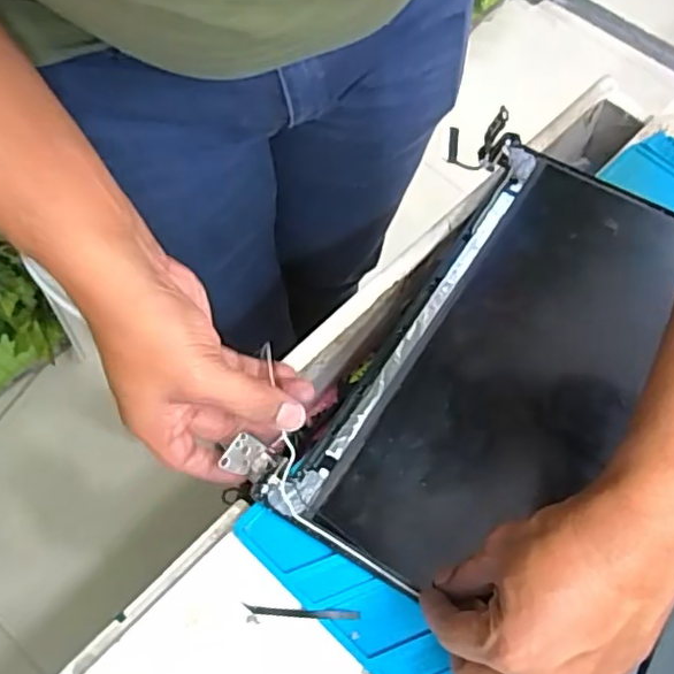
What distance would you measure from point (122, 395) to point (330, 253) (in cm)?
40.3

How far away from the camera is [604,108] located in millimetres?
663

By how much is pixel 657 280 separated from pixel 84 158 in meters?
0.409

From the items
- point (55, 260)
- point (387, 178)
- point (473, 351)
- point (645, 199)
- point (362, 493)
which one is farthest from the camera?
point (387, 178)

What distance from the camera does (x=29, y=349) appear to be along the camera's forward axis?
1.143 m

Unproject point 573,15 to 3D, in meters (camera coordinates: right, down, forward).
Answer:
(0.651, -0.864, 1.833)

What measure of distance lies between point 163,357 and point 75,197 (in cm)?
9.1

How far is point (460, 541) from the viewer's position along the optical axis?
1.319ft

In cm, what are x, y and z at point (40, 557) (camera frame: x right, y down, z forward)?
(-49.5, 37.7, 113.4)

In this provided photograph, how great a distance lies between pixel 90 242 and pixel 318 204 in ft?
1.141

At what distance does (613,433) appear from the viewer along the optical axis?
1.405 ft

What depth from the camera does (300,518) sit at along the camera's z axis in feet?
1.352

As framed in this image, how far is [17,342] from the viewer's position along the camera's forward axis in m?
1.137

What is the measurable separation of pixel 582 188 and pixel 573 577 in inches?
14.27

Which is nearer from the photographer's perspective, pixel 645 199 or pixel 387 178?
pixel 645 199

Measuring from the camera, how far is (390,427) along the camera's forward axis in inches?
17.33

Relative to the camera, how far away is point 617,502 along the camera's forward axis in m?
0.289

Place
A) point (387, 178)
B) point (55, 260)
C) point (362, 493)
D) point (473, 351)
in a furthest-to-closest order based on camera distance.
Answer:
point (387, 178) → point (473, 351) → point (362, 493) → point (55, 260)

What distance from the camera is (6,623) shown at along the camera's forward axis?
1.093 metres

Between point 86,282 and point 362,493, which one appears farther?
point 362,493

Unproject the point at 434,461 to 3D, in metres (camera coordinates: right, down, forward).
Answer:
(0.066, 0.084, 0.429)

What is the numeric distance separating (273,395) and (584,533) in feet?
0.622

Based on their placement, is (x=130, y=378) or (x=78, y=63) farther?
(x=78, y=63)
